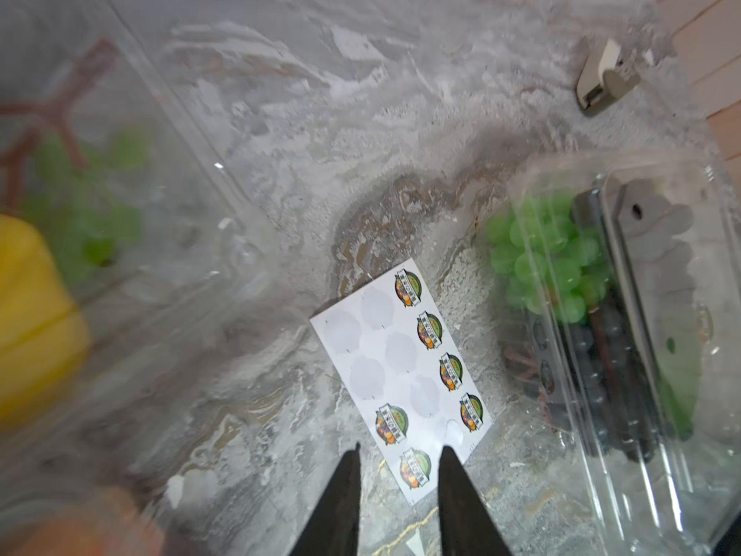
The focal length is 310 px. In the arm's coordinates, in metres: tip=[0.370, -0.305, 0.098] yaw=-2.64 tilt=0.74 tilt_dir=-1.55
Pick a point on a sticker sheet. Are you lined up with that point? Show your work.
Sticker sheet: pixel (383, 332)
Spot straight below the gripper: (339, 408)
Error right in the picture ≈ 0.025 m
Error up in the picture ≈ 0.039 m
Picture right, in the arm's axes = (cos(yaw), sin(yaw)) = (cos(-2.64), sin(-2.64)) = (-0.877, -0.481)
Picture up, in the arm's axes = (-sin(yaw), cos(yaw)) = (0.481, -0.877)
Move = error right × picture right + error up × picture up = 0.025 × (-0.877, -0.481) + 0.039 × (0.481, -0.877) = (-0.003, -0.046) m
New position = tip + move = (0.370, -0.305) + (-0.003, -0.046) = (0.367, -0.351) m
Length of the move = √((-0.003)² + (-0.046)²) = 0.046 m
Lined up (within 0.02 m)? 0.046 ≥ 0.02, so no
